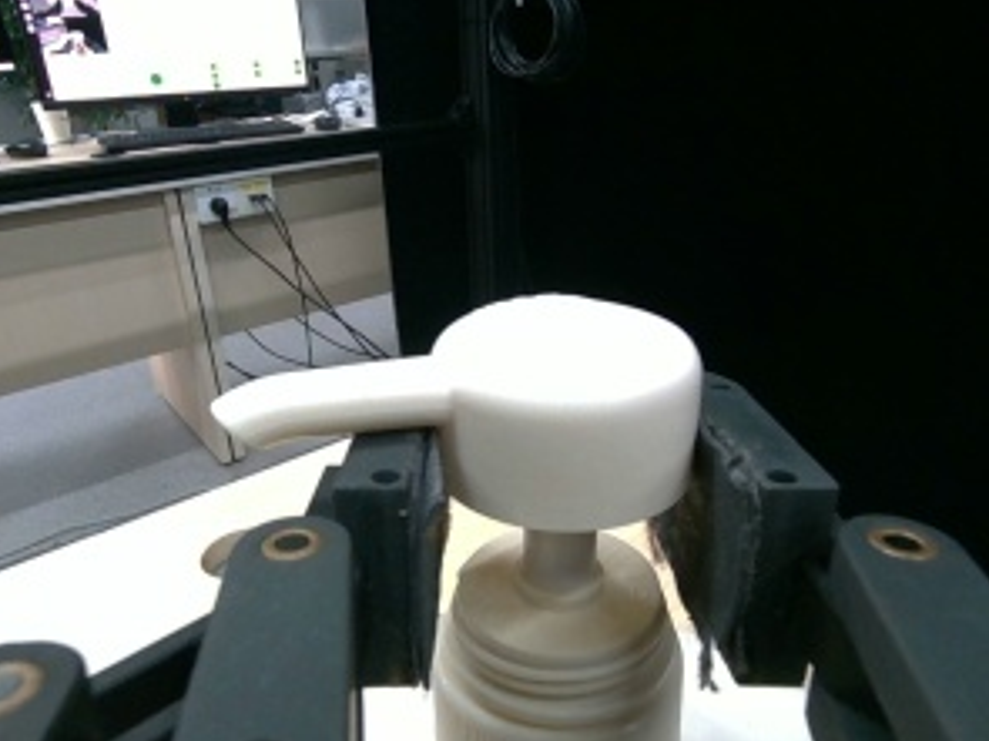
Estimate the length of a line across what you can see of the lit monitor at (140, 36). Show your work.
Real size ~ 57.6 cm
Opposite edges: (35, 36), (300, 36)
Apparent size = 300 - 35 = 265 px
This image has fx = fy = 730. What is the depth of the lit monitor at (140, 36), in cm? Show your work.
Distance = focal length * real size / apparent size = 730 * 57.6 / 265 = 158.7 cm
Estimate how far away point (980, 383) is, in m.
0.92
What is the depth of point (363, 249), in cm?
181.6
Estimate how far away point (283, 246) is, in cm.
167.3
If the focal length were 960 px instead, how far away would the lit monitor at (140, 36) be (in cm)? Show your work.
Distance = focal length * real size / apparent size = 960 * 57.6 / 265 = 208.7 cm
